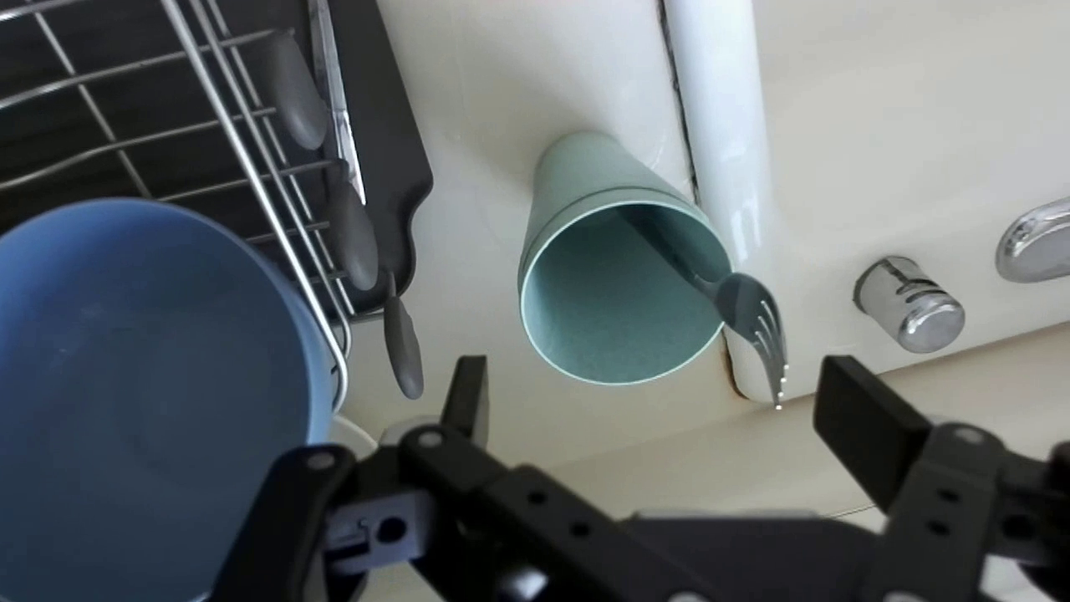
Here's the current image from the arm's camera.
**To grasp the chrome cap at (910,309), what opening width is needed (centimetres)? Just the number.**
4.0

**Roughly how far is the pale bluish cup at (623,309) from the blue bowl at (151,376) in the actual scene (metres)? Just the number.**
0.238

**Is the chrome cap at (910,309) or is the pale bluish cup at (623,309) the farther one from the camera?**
chrome cap

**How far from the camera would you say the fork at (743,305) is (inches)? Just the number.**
9.4

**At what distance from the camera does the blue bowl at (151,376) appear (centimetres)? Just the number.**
30.8

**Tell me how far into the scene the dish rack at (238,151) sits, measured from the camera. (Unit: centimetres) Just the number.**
22.9

